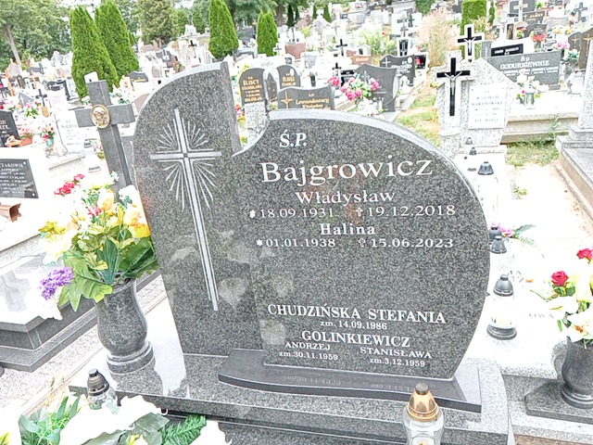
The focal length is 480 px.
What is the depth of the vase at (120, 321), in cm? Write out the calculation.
Edges: (117, 286), (140, 369)
Actual size ≈ 25.2 cm
Size in the image = sqrt((140 - 117)^2 + (369 - 286)^2) = 86 px
Depth = focal length * actual size / size in the image = 480 * 25.2 / 86 = 140.7 cm
